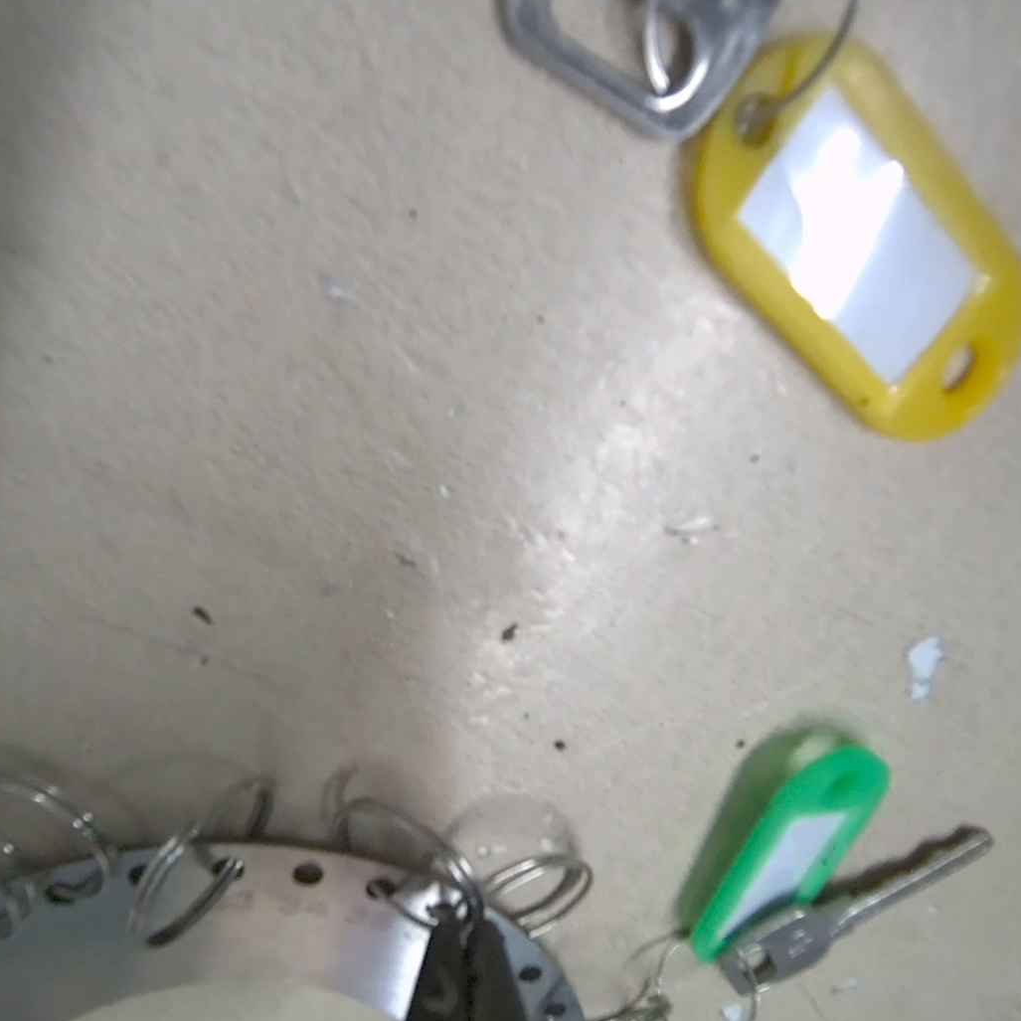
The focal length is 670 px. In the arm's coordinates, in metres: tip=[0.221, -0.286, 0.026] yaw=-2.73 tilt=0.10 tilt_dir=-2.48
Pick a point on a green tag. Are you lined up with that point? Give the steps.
Green tag: at (820, 808)
Spot straight below the gripper: (448, 875)
Offset right in the picture ≈ 0.059 m
Offset up in the picture ≈ 0.009 m
Picture right, in the arm's axes = (cos(yaw), sin(yaw)) = (cos(-2.73), sin(-2.73)) = (-0.916, -0.400)
Picture up, in the arm's axes = (-sin(yaw), cos(yaw)) = (0.400, -0.916)
Move = offset right * picture right + offset up * picture up = 0.059 * (-0.916, -0.400) + 0.009 * (0.400, -0.916) = (-0.050, -0.032) m
New position = tip + move = (0.221, -0.286) + (-0.050, -0.032) = (0.171, -0.318) m
Distance to move = sqrt((-0.050)^2 + (-0.032)^2) = 0.059 m
Lined up (within 0.02 m)? 0.059 >= 0.02, so no
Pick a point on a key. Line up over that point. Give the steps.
Key: at (787, 941)
Spot straight below the gripper: (448, 875)
Offset right in the picture ≈ 0.064 m
Offset up in the picture ≈ -0.026 m
Picture right, in the arm's axes = (cos(yaw), sin(yaw)) = (cos(-2.73), sin(-2.73)) = (-0.916, -0.400)
Picture up, in the arm's axes = (-sin(yaw), cos(yaw)) = (0.400, -0.916)
Move = offset right * picture right + offset up * picture up = 0.064 * (-0.916, -0.400) + (-0.026) * (0.400, -0.916) = (-0.069, -0.002) m
New position = tip + move = (0.221, -0.286) + (-0.069, -0.002) = (0.152, -0.288) m
Distance to move = sqrt((-0.069)^2 + (-0.002)^2) = 0.069 m
Lined up already (within 0.02 m)? 0.069 >= 0.02, so no
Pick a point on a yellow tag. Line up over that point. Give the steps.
Yellow tag: at (847, 229)
Spot straight below the gripper: (448, 875)
Offset right in the picture ≈ 0.044 m
Offset up in the picture ≈ 0.086 m
Picture right, in the arm's axes = (cos(yaw), sin(yaw)) = (cos(-2.73), sin(-2.73)) = (-0.916, -0.400)
Picture up, in the arm's axes = (-sin(yaw), cos(yaw)) = (0.400, -0.916)
Move = offset right * picture right + offset up * picture up = 0.044 * (-0.916, -0.400) + 0.086 * (0.400, -0.916) = (-0.006, -0.096) m
New position = tip + move = (0.221, -0.286) + (-0.006, -0.096) = (0.215, -0.382) m
Distance to move = sqrt((-0.006)^2 + (-0.096)^2) = 0.096 m
Lined up already (within 0.02 m)? 0.096 >= 0.02, so no
